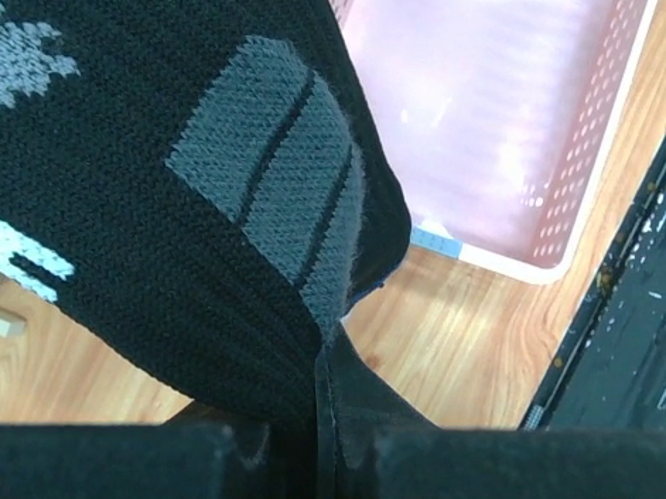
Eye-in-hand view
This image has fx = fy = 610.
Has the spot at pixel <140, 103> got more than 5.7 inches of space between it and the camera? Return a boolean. false
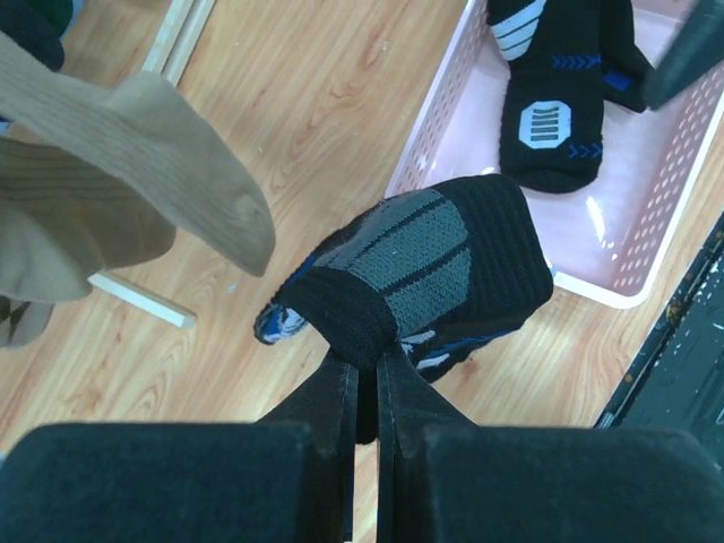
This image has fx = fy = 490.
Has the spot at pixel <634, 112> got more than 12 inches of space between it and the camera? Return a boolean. true
